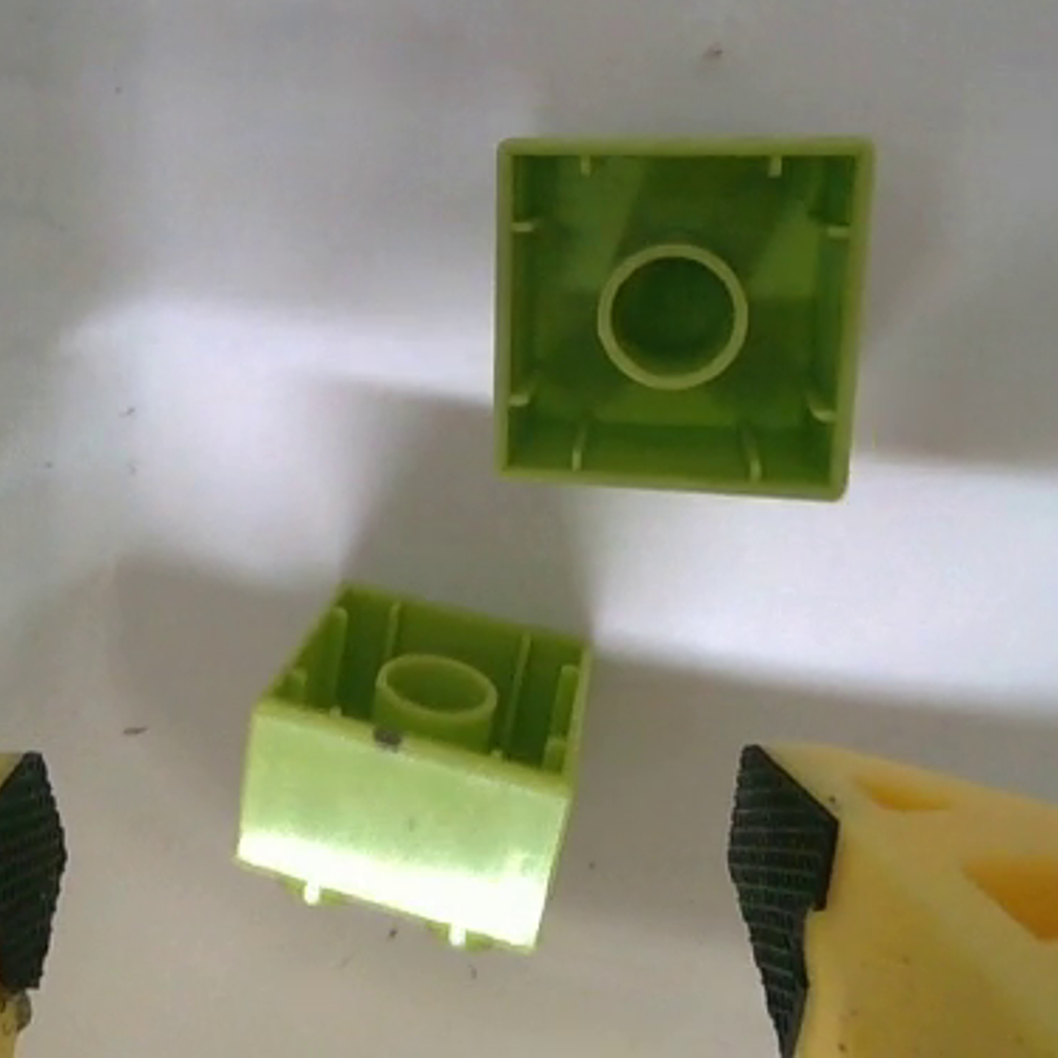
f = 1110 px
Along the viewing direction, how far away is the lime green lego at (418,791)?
10.4 centimetres

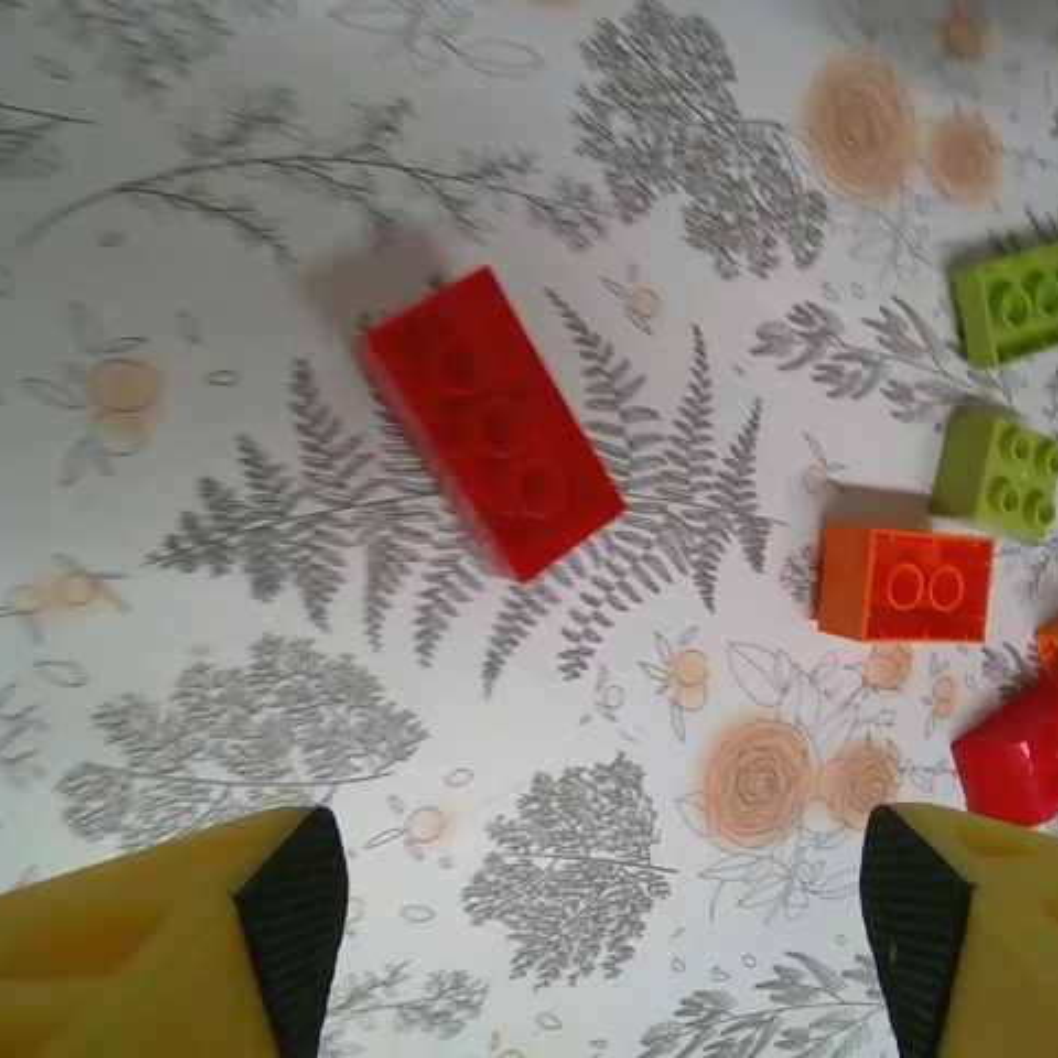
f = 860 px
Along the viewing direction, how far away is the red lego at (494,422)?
18.8 centimetres

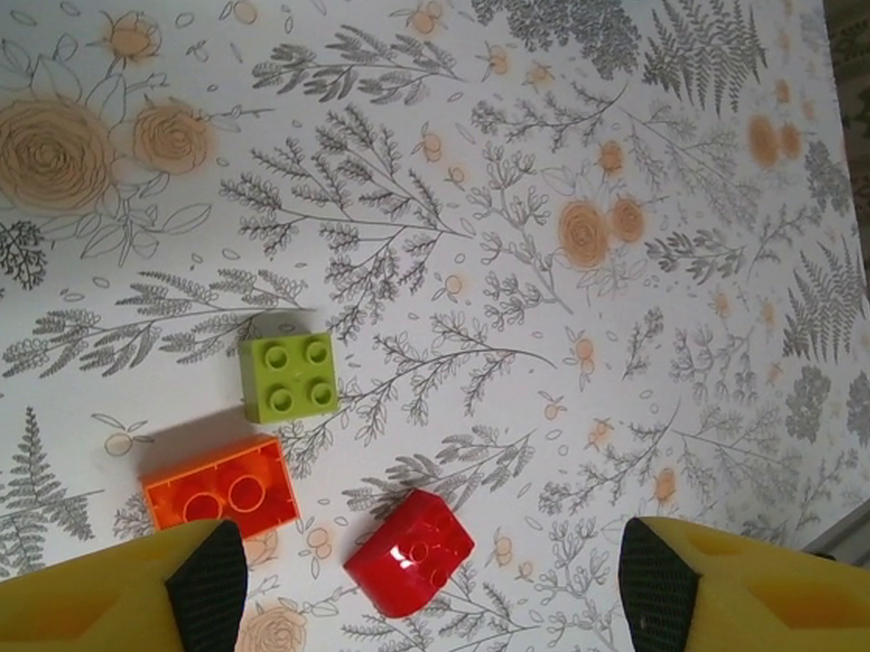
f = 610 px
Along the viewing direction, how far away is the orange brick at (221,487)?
21.2 centimetres

